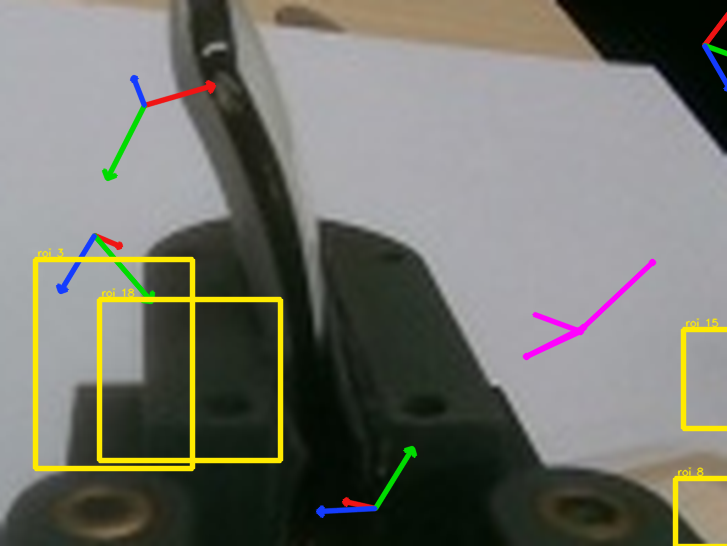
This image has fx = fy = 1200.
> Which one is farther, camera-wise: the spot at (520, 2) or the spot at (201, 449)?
spot at (520, 2)
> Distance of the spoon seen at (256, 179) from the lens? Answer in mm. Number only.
87
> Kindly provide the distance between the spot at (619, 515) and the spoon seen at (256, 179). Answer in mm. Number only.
33
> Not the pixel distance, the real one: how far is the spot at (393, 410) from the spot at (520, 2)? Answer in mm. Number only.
722
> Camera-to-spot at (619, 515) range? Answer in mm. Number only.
75
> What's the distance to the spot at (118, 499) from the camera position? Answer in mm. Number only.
73
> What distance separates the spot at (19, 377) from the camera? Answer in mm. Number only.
331
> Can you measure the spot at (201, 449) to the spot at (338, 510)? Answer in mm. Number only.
13
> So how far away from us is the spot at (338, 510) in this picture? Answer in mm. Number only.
86
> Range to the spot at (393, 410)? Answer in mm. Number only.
80
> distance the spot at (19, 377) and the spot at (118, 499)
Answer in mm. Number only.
272
